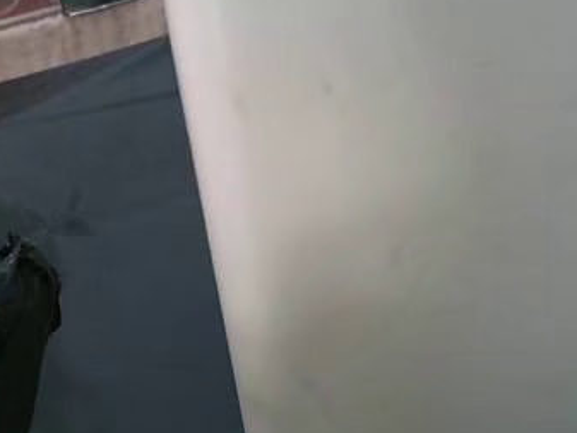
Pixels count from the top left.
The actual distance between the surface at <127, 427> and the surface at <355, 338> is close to 194 mm.
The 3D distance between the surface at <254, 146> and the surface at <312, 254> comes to 11 mm.
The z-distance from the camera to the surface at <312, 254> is 62 mm.
